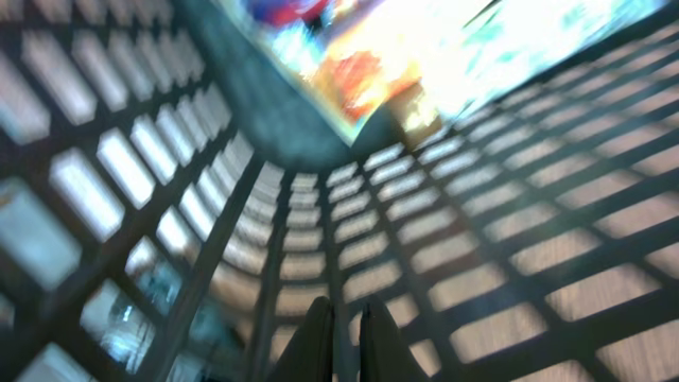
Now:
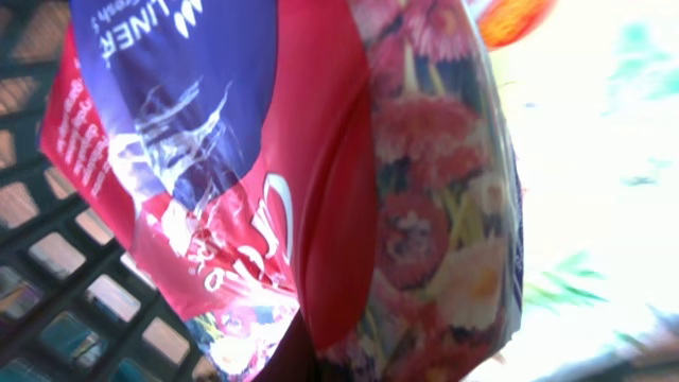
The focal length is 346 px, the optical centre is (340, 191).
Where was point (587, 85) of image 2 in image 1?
out of view
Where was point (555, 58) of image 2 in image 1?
out of view
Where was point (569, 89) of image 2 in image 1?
out of view
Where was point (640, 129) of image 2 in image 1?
out of view
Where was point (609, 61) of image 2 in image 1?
out of view
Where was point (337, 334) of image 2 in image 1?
on the gripper
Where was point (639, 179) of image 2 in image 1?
out of view
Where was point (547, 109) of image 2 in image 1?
out of view
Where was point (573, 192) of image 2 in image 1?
out of view
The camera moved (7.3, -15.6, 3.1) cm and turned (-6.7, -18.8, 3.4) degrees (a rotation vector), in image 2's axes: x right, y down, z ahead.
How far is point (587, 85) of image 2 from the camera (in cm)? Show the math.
Match in image 1: out of view, so can't triangulate
Estimated depth ≈ 9.9 cm
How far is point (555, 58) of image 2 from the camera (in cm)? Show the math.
Match in image 1: out of view, so can't triangulate
Estimated depth ≈ 9.8 cm
